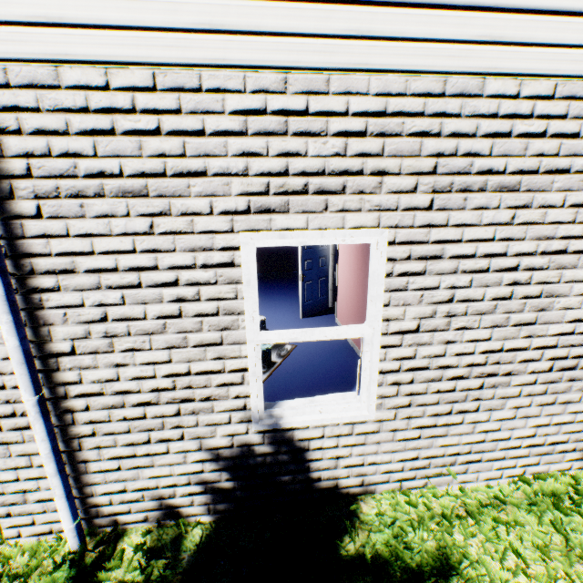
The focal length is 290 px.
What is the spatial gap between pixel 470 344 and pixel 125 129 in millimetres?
2919

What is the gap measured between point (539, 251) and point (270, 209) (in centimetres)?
210

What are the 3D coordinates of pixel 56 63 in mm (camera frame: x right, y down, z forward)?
(-1295, -1260, 1609)

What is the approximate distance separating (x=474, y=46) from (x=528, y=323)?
81.5 inches

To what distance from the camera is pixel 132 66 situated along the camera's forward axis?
1.65 m

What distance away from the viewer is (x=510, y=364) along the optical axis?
2.51 metres

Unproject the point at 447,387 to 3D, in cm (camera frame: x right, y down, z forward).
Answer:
(134, 83, 251)

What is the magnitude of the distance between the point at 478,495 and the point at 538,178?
280 centimetres

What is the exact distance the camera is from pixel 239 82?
1.73 meters

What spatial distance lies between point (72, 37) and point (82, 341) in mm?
1810

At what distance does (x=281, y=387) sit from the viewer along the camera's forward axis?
459 cm

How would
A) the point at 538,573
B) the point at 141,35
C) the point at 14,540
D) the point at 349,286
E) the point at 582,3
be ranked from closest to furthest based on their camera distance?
the point at 141,35
the point at 582,3
the point at 538,573
the point at 14,540
the point at 349,286

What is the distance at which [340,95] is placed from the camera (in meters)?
1.81

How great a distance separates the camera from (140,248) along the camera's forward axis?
1.92 m

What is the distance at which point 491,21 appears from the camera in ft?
5.87

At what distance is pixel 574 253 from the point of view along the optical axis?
90.1 inches

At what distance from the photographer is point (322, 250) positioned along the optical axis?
7.50 meters

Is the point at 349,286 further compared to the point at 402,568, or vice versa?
the point at 349,286

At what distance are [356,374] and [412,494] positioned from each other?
2.26 m

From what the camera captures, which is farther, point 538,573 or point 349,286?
point 349,286

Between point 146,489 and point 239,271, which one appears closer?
point 239,271

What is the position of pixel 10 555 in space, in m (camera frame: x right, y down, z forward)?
(-2.25, 2.11, 2.33)

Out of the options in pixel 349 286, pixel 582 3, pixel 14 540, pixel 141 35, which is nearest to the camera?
pixel 141 35
